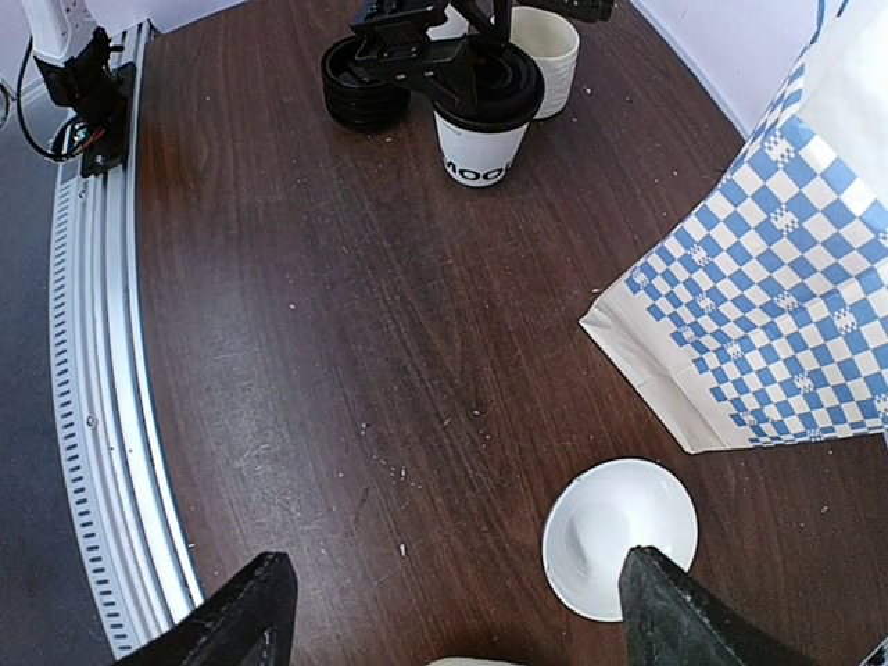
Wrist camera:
### Suppose another picture is butted against this photo's left edge. Is the white bowl @ <625, 505> nearer that shared border than the opposite edge?
A) yes B) no
B)

### Which vertical edge of the frame is not the closest one to the white bowl @ <625, 505>, left or right?
A) right B) left
B)

